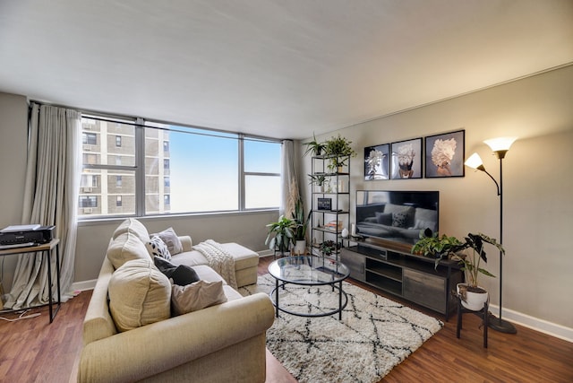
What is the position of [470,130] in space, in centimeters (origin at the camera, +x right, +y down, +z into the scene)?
(203, -67, 257)

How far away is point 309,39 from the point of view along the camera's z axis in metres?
1.64

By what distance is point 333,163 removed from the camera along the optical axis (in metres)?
3.71

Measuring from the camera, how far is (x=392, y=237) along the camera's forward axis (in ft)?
9.87

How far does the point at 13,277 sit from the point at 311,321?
11.1 feet

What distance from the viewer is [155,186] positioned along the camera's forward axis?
144 inches

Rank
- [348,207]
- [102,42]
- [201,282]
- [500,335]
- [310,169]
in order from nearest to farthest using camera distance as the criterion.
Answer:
[201,282]
[102,42]
[500,335]
[348,207]
[310,169]

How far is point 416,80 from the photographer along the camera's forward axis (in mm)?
2266

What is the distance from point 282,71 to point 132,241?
1.93 metres

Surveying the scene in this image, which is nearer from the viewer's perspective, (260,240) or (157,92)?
(157,92)

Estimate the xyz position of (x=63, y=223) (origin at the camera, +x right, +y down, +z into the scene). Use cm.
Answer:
(-277, 40, 289)

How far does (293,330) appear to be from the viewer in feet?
7.00

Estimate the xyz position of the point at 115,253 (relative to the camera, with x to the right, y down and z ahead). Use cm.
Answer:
(-120, 43, 163)

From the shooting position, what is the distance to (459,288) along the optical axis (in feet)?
7.06

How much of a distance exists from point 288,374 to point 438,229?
208 centimetres

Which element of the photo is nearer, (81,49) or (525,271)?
(81,49)

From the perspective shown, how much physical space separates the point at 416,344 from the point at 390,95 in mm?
2470

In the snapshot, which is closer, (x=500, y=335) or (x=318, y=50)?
(x=318, y=50)

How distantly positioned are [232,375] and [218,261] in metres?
1.60

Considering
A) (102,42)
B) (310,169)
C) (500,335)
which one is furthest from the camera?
(310,169)

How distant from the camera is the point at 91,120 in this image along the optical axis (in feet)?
10.5

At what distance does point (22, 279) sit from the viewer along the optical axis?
2635 mm

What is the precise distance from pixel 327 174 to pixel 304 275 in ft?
5.82
